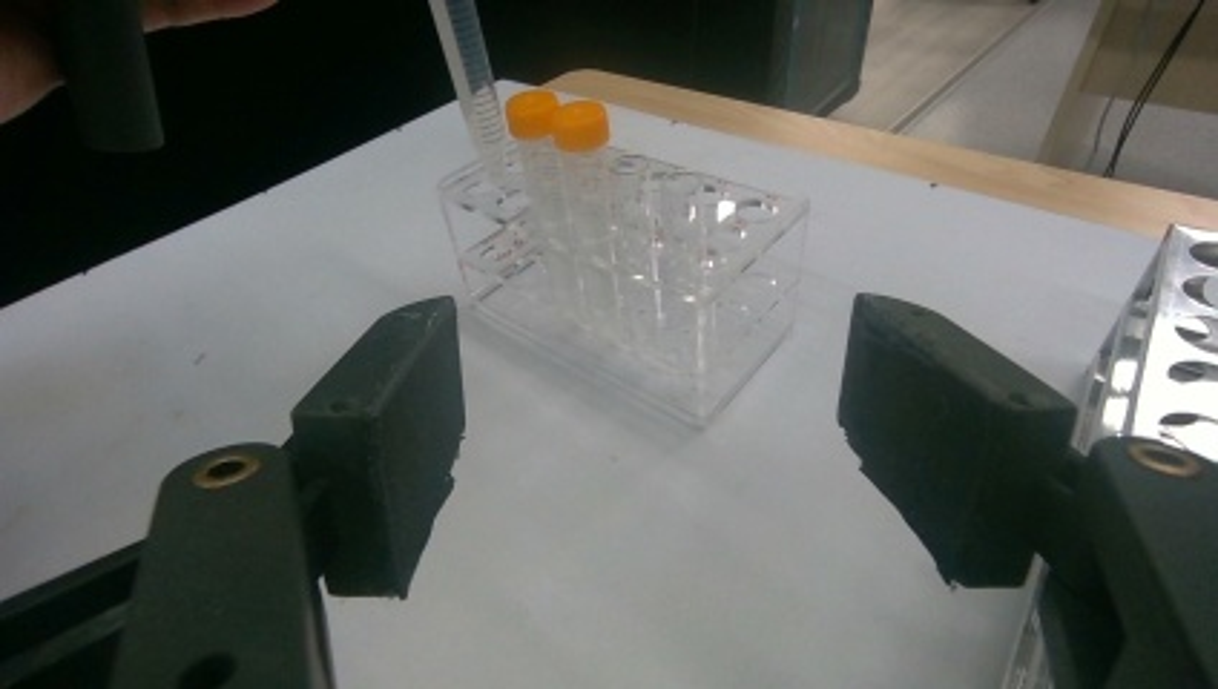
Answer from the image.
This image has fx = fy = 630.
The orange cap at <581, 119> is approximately 2.0 cm in width.
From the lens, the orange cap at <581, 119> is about 22.3 cm away.
